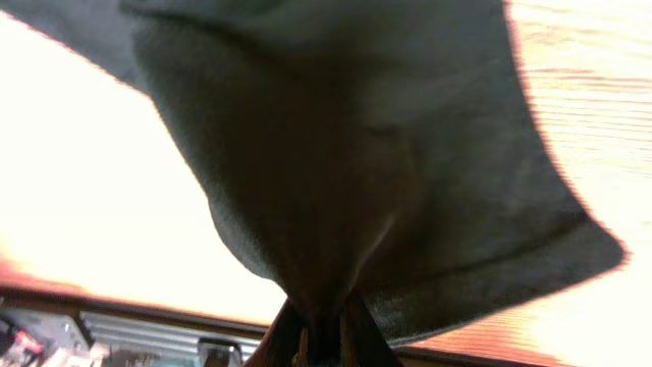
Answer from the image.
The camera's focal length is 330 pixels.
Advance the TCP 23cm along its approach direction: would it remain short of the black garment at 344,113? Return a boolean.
false
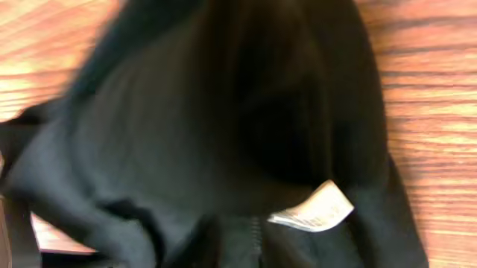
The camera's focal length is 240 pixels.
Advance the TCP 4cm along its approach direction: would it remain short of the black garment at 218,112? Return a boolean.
false
